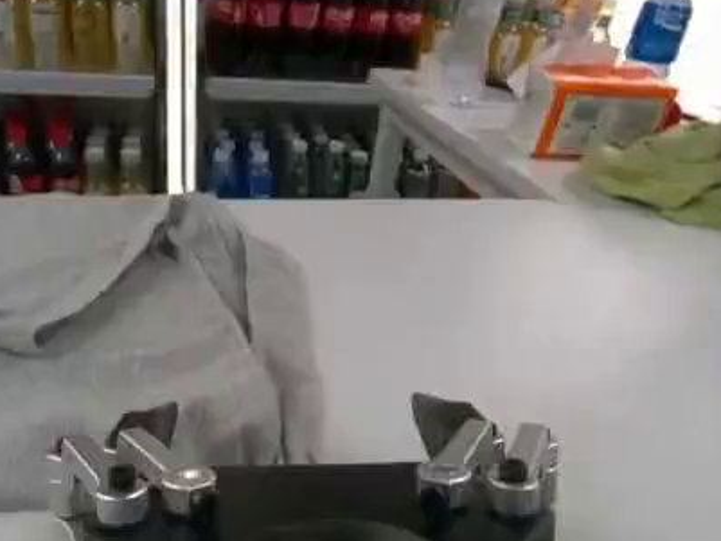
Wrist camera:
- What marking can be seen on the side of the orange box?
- It has a pale rectangular panel framed by orange.
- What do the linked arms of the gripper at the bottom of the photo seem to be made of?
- They seem to be made of shiny, silver-coloured metal.
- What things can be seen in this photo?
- In view are a grey cloth or garment, a green cloth, an orange box, shelves of bottles, a white work surface and a gripper.
- What's the z-distance of the spot at pixel (195, 119) from the camera? A rough figure will do.
- I'd estimate 1055 mm.
- The spot at pixel (263, 36) and the spot at pixel (560, 514): which is further from the camera?
- The farther one is the spot at pixel (263, 36).
